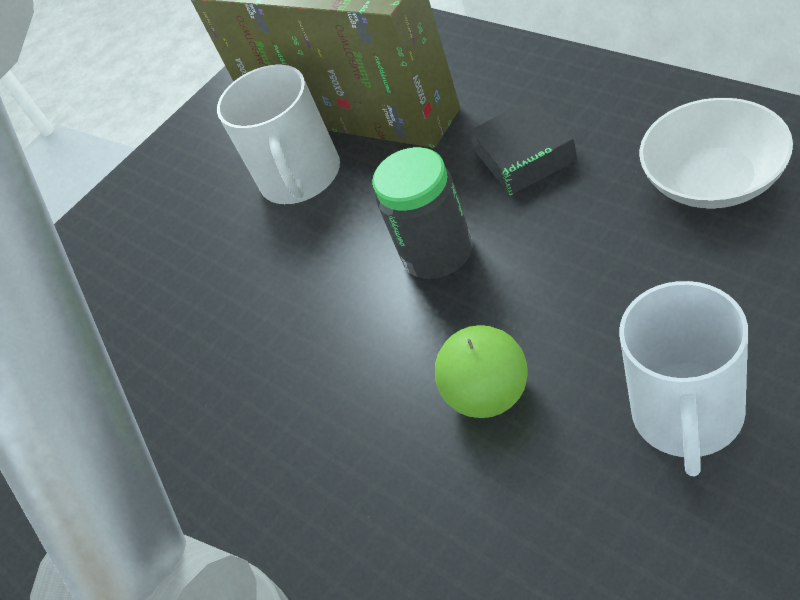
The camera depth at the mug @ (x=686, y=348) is 674 mm.
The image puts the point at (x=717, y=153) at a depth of 807 mm.
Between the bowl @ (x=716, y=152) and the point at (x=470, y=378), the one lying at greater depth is the bowl @ (x=716, y=152).
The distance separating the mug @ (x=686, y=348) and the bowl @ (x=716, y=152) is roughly 226 mm.
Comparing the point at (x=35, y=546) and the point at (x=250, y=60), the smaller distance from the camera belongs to the point at (x=35, y=546).
